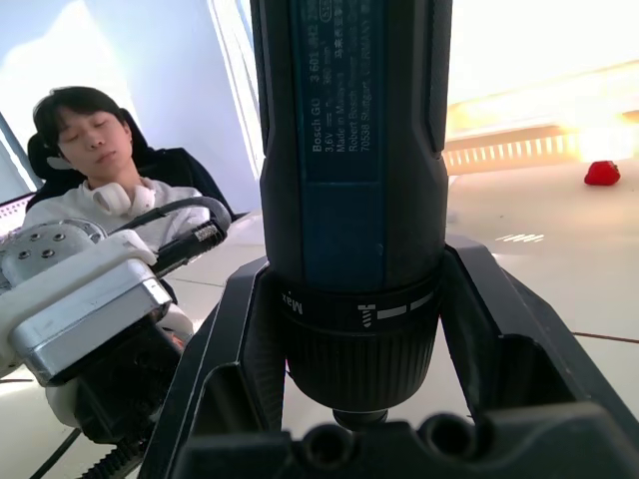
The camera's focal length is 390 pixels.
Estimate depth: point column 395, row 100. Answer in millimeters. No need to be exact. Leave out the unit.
62

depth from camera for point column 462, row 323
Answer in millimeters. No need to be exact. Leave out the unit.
72

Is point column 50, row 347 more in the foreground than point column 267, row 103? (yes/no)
No

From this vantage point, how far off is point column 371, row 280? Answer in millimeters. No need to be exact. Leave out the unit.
71

